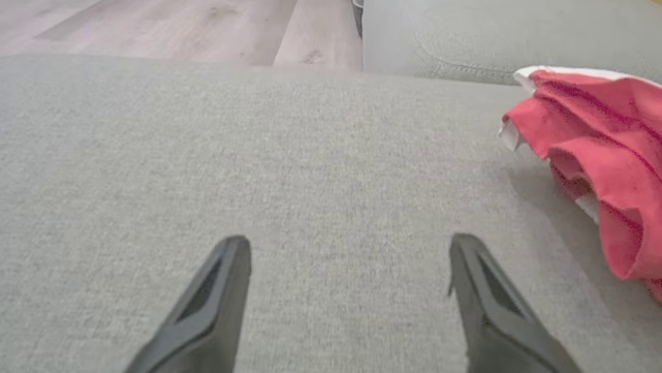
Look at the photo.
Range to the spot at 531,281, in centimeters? 20.6 cm
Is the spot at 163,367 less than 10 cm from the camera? yep
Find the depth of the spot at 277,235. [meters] 0.223 m
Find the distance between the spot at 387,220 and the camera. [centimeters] 23.4 cm
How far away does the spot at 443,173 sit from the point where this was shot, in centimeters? 27.1 cm
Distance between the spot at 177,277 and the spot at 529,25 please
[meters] 0.631 m
